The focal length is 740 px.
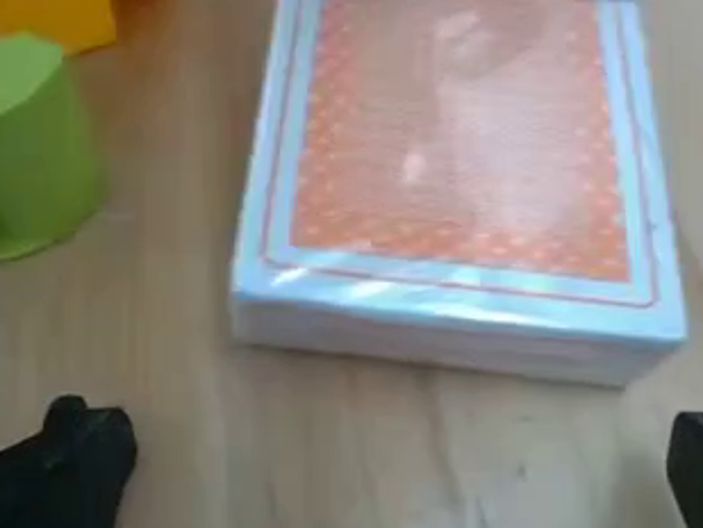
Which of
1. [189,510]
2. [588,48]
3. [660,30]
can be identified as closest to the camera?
[189,510]

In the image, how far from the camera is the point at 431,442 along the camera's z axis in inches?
4.48

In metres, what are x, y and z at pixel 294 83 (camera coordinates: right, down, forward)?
(-0.009, -0.029, 0.122)

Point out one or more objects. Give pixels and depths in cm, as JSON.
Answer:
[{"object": "card deck", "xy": [460, 139], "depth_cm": 12.0}]

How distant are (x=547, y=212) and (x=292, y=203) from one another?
0.04 m

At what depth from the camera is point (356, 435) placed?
0.11m

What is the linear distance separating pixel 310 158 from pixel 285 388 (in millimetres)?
36

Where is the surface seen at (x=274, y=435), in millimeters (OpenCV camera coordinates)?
(-12, 26, 112)

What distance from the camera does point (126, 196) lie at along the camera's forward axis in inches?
5.14

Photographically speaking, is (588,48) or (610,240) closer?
(610,240)

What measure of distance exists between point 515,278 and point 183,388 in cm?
5.3

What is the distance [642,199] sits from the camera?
117mm

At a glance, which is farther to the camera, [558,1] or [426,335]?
[558,1]

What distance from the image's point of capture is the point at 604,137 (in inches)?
4.83

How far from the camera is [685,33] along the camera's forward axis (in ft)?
0.55

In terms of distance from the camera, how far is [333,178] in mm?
113

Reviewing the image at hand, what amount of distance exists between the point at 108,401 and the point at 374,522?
0.145ft

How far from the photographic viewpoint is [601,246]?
0.11m
